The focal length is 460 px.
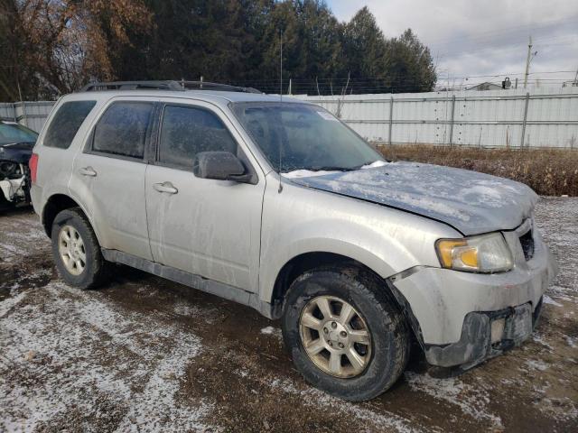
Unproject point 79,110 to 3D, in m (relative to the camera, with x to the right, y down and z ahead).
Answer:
(-1.98, -1.01, 4.39)

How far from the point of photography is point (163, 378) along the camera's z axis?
2.99 metres

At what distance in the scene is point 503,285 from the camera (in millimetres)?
2393

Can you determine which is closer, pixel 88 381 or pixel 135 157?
pixel 88 381

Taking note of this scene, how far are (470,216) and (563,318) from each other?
205 centimetres

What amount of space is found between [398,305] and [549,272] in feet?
3.37

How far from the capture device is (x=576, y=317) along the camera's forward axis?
3842 mm

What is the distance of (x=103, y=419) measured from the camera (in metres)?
2.60

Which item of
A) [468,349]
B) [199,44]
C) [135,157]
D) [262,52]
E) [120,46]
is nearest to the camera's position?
[468,349]

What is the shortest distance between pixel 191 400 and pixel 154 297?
175 cm

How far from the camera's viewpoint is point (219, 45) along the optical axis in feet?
114

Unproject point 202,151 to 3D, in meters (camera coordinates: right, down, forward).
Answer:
(-0.63, -0.48, 3.40)

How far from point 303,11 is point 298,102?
48887mm

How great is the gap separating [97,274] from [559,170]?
9.03m

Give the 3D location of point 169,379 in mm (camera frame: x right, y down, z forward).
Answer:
(-770, 1049, 2984)

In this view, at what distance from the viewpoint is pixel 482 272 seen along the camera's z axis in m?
2.39

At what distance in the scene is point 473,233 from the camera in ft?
7.78

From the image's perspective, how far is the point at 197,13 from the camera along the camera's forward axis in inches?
1367

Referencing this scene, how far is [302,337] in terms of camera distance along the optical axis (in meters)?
2.87

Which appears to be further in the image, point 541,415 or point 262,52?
point 262,52

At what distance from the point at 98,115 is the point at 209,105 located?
135cm

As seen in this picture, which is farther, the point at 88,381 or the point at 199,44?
the point at 199,44

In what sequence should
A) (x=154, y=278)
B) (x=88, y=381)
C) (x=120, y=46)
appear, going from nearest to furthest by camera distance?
(x=88, y=381), (x=154, y=278), (x=120, y=46)
